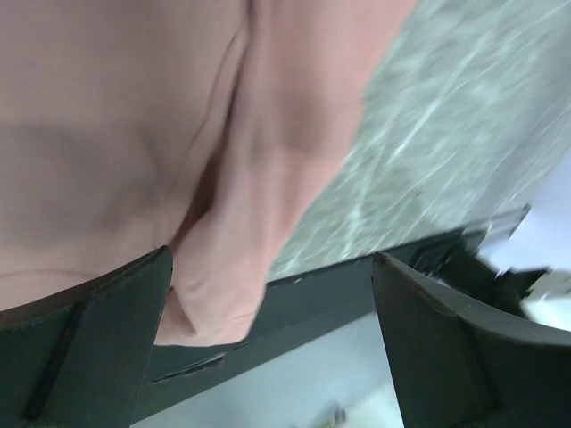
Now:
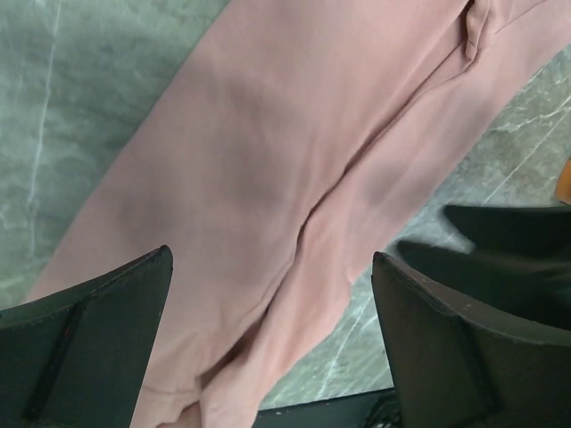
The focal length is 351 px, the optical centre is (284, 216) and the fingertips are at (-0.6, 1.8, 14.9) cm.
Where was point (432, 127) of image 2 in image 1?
out of view
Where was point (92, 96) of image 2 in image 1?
out of view
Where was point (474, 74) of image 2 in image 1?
out of view
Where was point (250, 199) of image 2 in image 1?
out of view
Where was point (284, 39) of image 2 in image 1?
out of view
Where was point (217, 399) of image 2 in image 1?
[192, 272]
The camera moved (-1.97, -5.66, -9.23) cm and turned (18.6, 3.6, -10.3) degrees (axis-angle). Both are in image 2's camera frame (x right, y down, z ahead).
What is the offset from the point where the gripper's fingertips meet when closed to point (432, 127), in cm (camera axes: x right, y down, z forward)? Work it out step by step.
In image 1: out of view, so can't triangulate
Estimated depth: about 27.1 cm
Right of the camera = (x - centre x) * depth / focal length = (432 - 284) * 27.1 / 351 = 11.4 cm
Down from the camera = (y - centre y) * depth / focal length = (127 - 216) * 27.1 / 351 = -6.9 cm
From the fingertips = (right, down, depth) - fingertips = (11.4, -6.9, 27.1) - (-0.6, 1.8, 14.9) = (12.0, -8.7, 12.2) cm
Between the fingers? no
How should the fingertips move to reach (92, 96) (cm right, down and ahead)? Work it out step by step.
In image 1: out of view, so can't triangulate
Estimated depth: about 14.6 cm
Right of the camera = (x - centre x) * depth / focal length = (92 - 284) * 14.6 / 351 = -8.0 cm
Down from the camera = (y - centre y) * depth / focal length = (96 - 216) * 14.6 / 351 = -5.0 cm
From the fingertips = (right, down, depth) - fingertips = (-8.0, -5.0, 14.6) - (-0.6, 1.8, 14.9) = (-7.4, -6.8, -0.3) cm
Between the fingers? no
